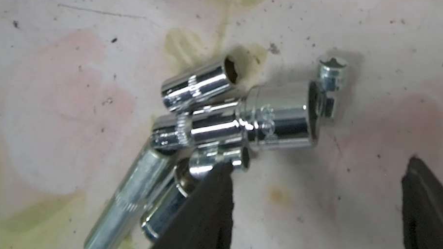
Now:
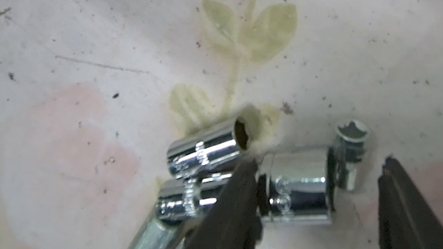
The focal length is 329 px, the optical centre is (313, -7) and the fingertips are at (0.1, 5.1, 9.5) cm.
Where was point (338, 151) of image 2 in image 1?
[320, 84]
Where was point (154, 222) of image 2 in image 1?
[148, 151]
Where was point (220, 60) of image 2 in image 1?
[212, 5]
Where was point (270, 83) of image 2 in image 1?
[258, 25]
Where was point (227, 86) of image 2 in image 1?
[218, 29]
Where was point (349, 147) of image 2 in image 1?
[329, 76]
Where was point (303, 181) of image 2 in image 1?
[286, 109]
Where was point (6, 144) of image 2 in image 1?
[9, 88]
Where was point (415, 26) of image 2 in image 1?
out of view
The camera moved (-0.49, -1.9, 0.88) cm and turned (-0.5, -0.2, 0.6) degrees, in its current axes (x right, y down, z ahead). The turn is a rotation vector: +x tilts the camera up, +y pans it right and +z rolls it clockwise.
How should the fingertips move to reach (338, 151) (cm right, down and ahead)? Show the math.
Match in image 1: (320, 84)
Lens distortion: small
With the camera's turn undone = (320, 84) rotated by (0.5, 0.2, -0.6) degrees = (322, 81)
Disparity in y = 81 - 151 = -70 px
Pixels from centre = 81 - (-7) = 88 px
Depth = (focal length · move down - pixels from centre · move ahead) / disparity = (329 · (-1.9) - 88 · 0.88) / (-70) = (-625.1 - 77.44) / (-70) = -702.54 / (-70) = 10.0 cm
Right of the camera ≈ 0.8 cm
Down from the camera ≈ 4.5 cm
Offset = (right, down, depth) - fingertips = (0.8, 4.5, 10.0) - (0.1, 5.1, 9.5) = (0.7, -0.6, 0.5) cm
If I closed now, would that point be between the fingertips? maybe
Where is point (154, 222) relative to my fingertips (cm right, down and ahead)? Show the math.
Match in image 1: (148, 151)
Lens distortion: small
With the camera's turn undone = (148, 151) rotated by (0.5, 0.2, -0.6) degrees = (152, 149)
Disparity in y = 149 - 222 = -73 px
Pixels from centre = 149 - (-7) = 156 px
Depth = (focal length · move down - pixels from centre · move ahead) / disparity = (329 · (-1.9) - 156 · 0.88) / (-73) = (-625.1 - 137.28) / (-73) = -762.38 / (-73) = 10.4 cm
Right of the camera ≈ -5.1 cm
Down from the camera ≈ 6.8 cm
Offset = (right, down, depth) - fingertips = (-5.1, 6.8, 10.4) - (0.1, 5.1, 9.5) = (-5.2, 1.7, 0.9) cm
If I closed now, would that point be between the fingertips? no
